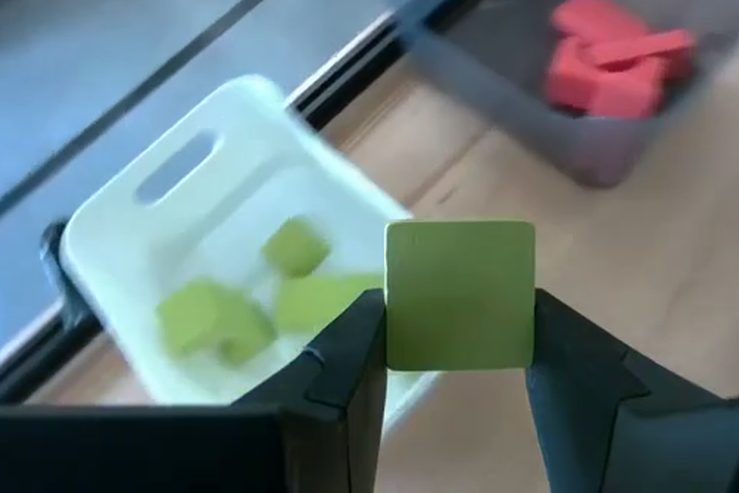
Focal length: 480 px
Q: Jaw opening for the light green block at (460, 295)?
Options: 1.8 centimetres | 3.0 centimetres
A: 3.0 centimetres
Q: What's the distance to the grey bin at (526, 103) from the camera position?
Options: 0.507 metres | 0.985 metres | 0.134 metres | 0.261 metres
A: 0.261 metres
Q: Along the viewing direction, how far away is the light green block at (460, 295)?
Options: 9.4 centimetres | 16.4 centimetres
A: 9.4 centimetres
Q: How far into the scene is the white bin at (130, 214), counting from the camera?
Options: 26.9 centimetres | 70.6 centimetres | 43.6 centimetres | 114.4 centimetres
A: 26.9 centimetres
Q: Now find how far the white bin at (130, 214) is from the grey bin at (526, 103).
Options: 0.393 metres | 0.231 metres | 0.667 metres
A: 0.231 metres
